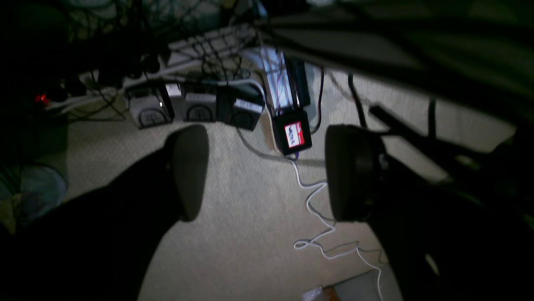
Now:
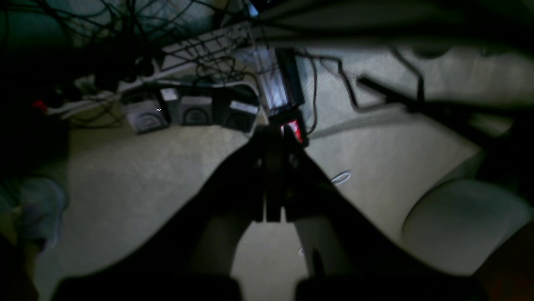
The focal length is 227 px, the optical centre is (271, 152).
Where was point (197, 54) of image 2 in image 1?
[204, 52]
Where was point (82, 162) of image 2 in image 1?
[84, 153]
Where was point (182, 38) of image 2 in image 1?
[190, 34]
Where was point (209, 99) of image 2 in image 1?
[214, 97]
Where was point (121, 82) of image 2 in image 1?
[125, 78]
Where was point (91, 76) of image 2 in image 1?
[96, 71]
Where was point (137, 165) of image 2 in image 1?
[138, 158]
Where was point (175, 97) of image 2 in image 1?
[179, 92]
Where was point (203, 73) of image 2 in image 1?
[209, 70]
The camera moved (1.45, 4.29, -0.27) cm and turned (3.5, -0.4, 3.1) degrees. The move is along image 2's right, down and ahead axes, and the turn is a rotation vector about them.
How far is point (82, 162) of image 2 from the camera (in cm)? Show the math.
Same point in image 1: (84, 153)
Lens distortion: small
With the camera's turn undone = (84, 153) rotated by (-3.5, 0.4, -3.1) degrees = (87, 177)
Shift in y = 177 - 162 = 15 px
Pixels from centre = 177 - 152 = 25 px
Depth = (focal length * move down - pixels from centre * move ahead) / shift = (227 * 4.29 - 25 * (-0.27)) / 15 = (973.83 - (-6.75)) / 15 = 980.58 / 15 = 65.4 cm
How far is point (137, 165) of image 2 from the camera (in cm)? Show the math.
Same point in image 1: (138, 158)
Lens distortion: small
With the camera's turn undone = (138, 158) rotated by (-3.5, 0.4, -3.1) degrees = (140, 179)
Shift in y = 179 - 165 = 14 px
Pixels from centre = 179 - 152 = 27 px
Depth = (focal length * move down - pixels from centre * move ahead) / shift = (227 * 4.29 - 27 * (-0.27)) / 14 = (973.83 - (-7.29)) / 14 = 981.12 / 14 = 70.1 cm
